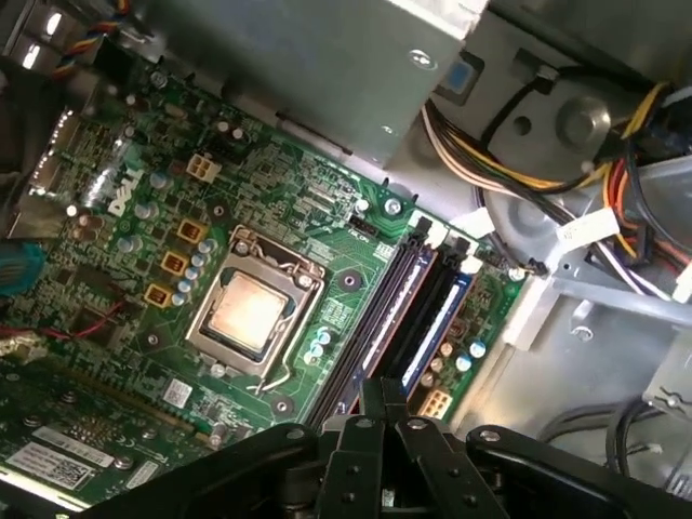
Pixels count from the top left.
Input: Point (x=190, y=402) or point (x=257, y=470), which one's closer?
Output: point (x=257, y=470)
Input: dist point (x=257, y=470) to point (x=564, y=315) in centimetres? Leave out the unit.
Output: 20
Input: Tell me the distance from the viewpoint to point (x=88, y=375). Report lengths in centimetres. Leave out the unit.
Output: 22
